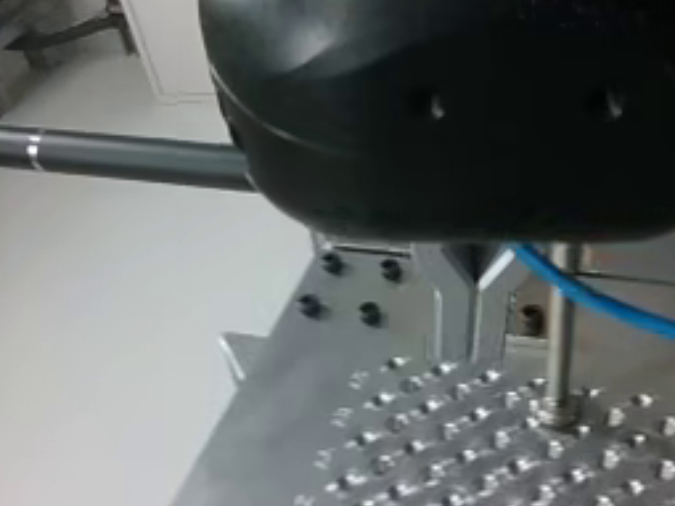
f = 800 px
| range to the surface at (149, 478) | 47.7 inches |
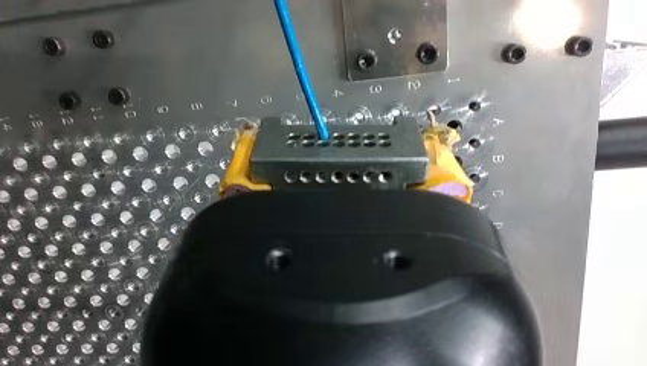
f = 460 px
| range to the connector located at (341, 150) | 5.1 inches |
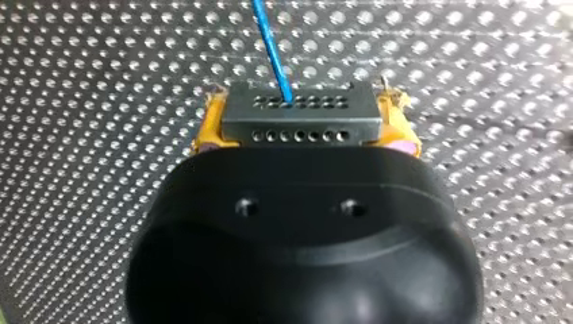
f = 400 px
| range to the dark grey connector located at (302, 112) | 4.8 inches |
